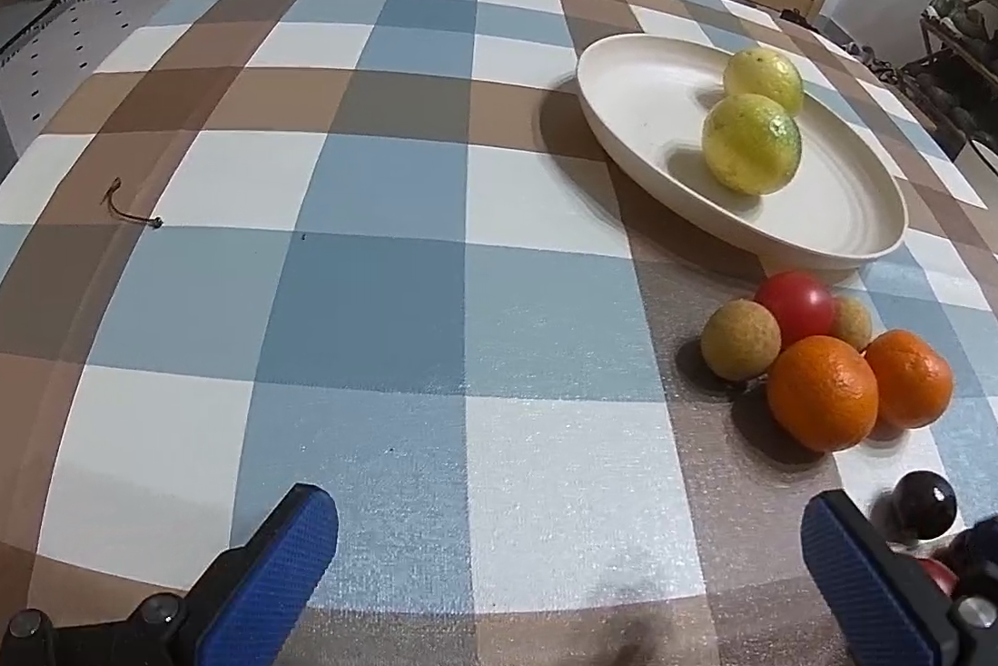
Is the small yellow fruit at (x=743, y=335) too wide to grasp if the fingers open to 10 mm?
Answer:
Yep
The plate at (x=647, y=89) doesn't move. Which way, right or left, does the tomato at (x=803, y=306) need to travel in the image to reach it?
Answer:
Left
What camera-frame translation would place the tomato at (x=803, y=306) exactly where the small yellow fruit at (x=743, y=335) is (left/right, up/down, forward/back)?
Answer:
28 mm left / 10 mm down / 14 mm back
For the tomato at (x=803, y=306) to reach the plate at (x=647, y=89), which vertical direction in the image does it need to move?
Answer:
Up
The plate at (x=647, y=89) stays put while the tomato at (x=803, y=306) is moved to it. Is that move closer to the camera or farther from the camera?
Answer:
Farther
